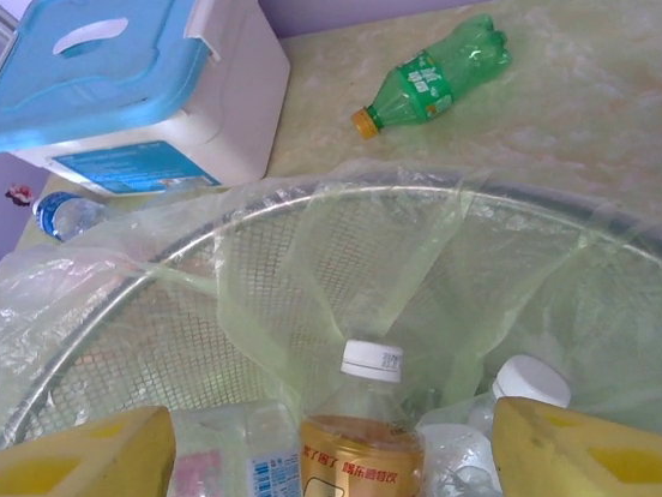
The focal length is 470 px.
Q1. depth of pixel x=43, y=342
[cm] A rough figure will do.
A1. 16 cm

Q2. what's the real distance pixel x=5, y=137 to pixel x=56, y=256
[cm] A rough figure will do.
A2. 40 cm

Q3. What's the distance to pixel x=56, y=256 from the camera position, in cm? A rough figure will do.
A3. 17 cm

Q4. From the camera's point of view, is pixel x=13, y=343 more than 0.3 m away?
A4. no

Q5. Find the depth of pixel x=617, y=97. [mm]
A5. 412 mm

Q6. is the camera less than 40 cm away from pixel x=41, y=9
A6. no

